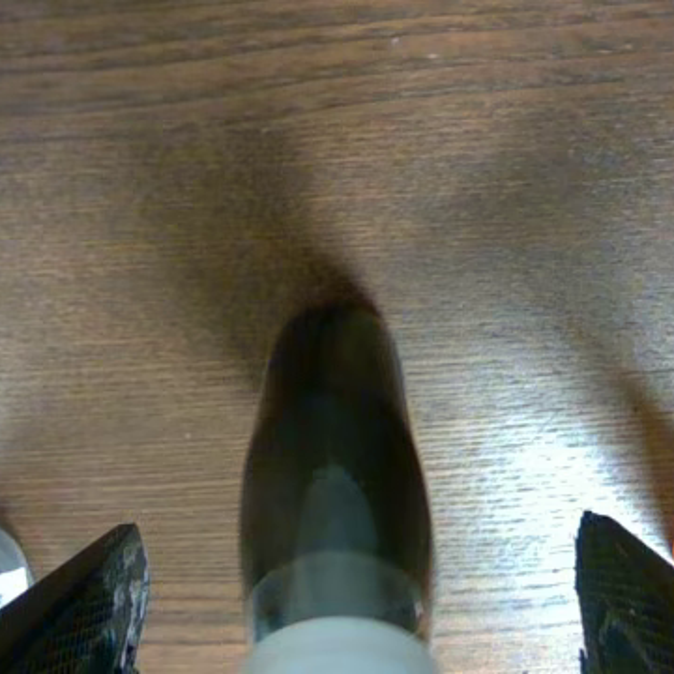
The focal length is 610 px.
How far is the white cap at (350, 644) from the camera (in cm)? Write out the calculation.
True size ≈ 2.0 cm
Opposite edges: (259, 644), (424, 644)
Size in pixels = 424 − 259 = 165 px
Depth = focal length × true size / size in pixels = 610 × 2.0 / 165 = 7.4 cm
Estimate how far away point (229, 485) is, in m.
0.178
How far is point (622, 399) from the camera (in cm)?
16.7
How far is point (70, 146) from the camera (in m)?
0.141
